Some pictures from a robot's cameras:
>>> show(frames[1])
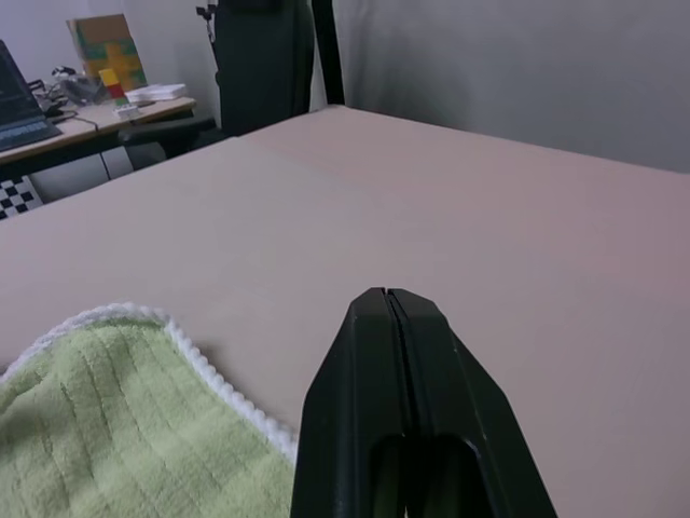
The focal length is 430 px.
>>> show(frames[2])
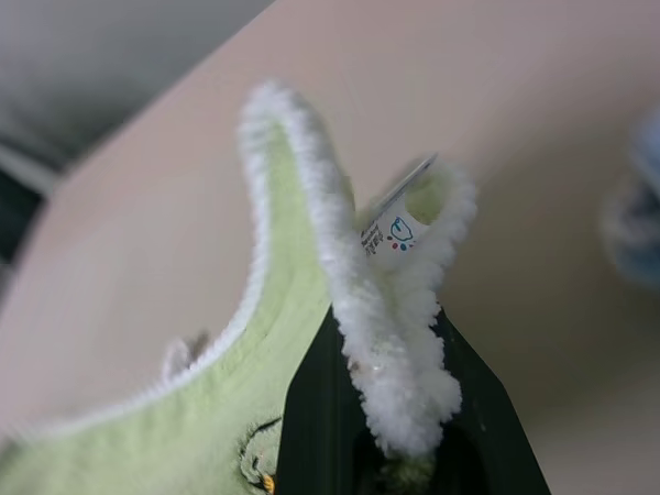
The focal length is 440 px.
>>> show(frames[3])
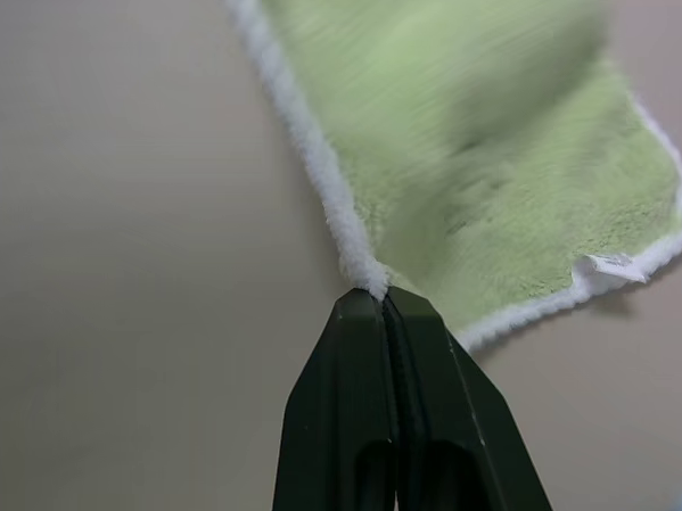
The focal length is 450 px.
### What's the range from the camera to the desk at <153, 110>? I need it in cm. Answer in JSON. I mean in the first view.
{"result_cm": 116.7}

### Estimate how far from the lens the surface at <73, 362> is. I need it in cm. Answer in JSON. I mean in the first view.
{"result_cm": 22.2}

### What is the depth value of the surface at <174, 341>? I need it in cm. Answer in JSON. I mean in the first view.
{"result_cm": 24.3}

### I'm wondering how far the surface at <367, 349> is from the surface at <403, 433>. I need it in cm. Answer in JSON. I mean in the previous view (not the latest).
{"result_cm": 1.2}

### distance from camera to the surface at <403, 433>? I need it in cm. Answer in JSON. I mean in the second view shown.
{"result_cm": 5.7}

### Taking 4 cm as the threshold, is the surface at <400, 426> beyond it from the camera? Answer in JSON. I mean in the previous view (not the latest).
{"result": true}

